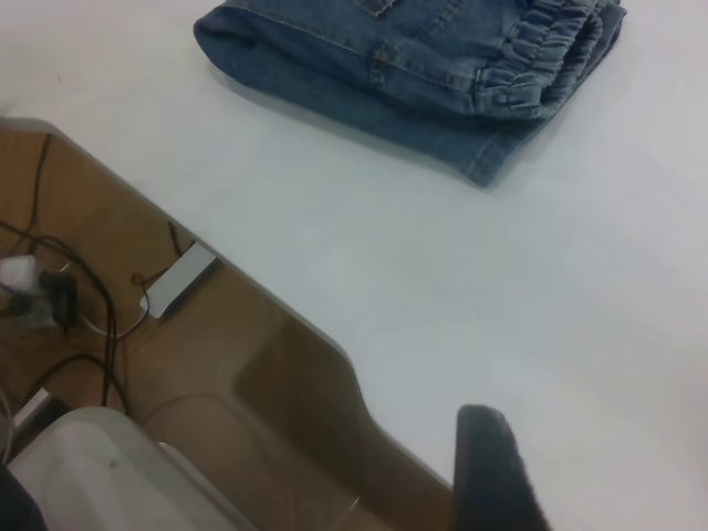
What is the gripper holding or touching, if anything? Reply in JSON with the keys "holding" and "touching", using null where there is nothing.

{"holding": null, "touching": null}

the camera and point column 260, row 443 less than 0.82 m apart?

No.

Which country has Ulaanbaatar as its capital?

Ulaanbaatar is the capital of Mongolia.

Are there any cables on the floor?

Yes, there are.

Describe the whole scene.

A folded piece of blue denim clothing with a gathered elastic edge lies on a white tabletop. Beyond the table's edge is a brown floor with dark cables and some pale, box-like items. A dark, blurry gripper finger pokes in at the bottom of the view.

